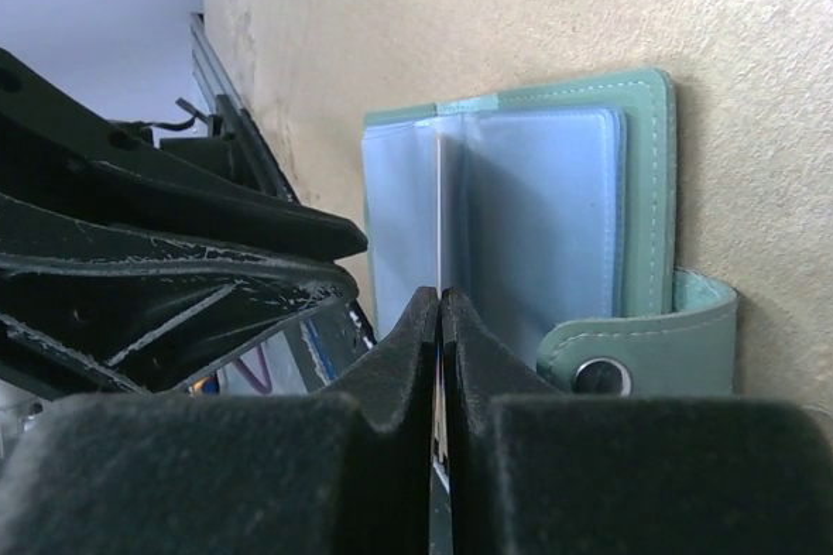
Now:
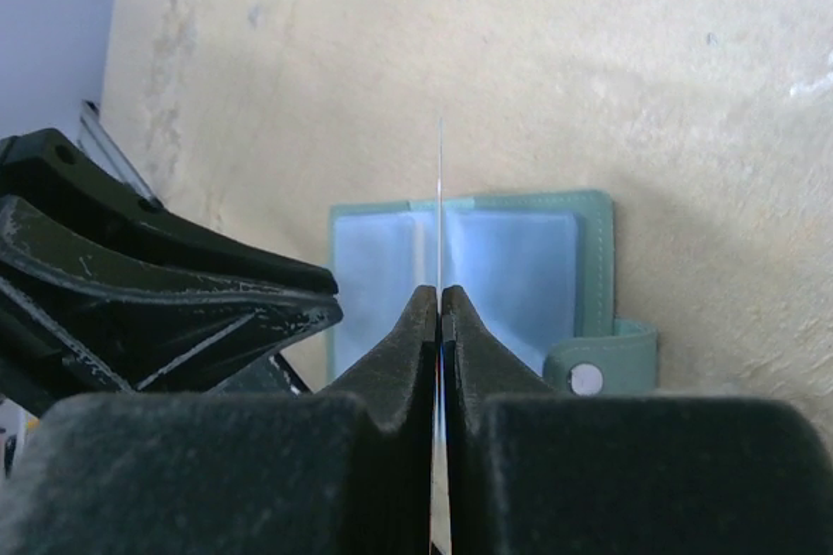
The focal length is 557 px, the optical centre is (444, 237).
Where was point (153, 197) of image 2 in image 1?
[242, 108]
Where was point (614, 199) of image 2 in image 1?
[681, 86]
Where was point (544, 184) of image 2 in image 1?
[585, 68]
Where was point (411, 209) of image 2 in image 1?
[438, 114]
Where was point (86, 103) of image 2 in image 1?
[196, 15]
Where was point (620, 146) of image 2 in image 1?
out of view
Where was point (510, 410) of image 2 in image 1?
on the gripper
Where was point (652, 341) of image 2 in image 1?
[729, 315]
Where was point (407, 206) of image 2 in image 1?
[434, 110]
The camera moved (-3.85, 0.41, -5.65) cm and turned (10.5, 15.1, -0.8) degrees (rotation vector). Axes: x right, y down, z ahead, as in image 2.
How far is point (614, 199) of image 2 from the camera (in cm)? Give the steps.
In image 1: (681, 86)
Lens distortion: small
With the camera's turn undone = (681, 86) rotated by (-10.5, -15.1, 0.8) degrees = (518, 201)
Shift in x = 518 - 614 = -96 px
Pixels from centre = 518 - 444 = 74 px
Depth = (focal length * move right - pixels from centre * move ahead) / shift = (557 * (-3.85) - 74 * (-5.65)) / (-96) = (-2144.45 - (-418.1)) / (-96) = -1726.35 / (-96) = 18.0 cm
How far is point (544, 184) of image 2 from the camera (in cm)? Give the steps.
In image 1: (585, 68)
Lens distortion: small
With the camera's turn undone = (585, 68) rotated by (-10.5, -15.1, 0.8) degrees = (434, 179)
Shift in x = 434 - 544 = -110 px
Pixels from centre = 434 - 444 = -10 px
Depth = (focal length * move right - pixels from centre * move ahead) / shift = (557 * (-3.85) - (-10) * (-5.65)) / (-110) = (-2144.45 - 56.5) / (-110) = -2200.95 / (-110) = 20.0 cm
